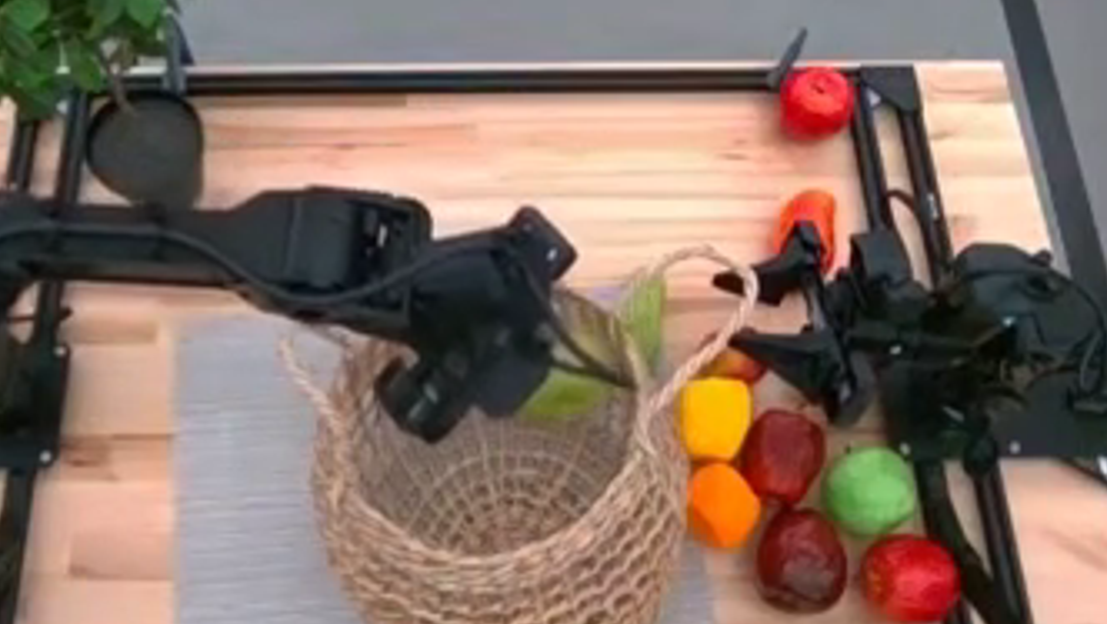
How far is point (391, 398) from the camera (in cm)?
77.3
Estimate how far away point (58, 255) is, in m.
0.627
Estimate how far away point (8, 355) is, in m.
0.913
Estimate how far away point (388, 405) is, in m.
0.773
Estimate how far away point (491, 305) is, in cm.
62.1
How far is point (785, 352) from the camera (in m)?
0.811
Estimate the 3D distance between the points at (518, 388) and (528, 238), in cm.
11.0
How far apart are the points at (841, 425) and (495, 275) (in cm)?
34.6
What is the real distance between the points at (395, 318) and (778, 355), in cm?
34.4
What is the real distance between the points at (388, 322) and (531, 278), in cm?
9.1
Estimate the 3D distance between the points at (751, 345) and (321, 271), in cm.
37.2
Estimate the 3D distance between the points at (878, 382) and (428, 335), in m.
0.335
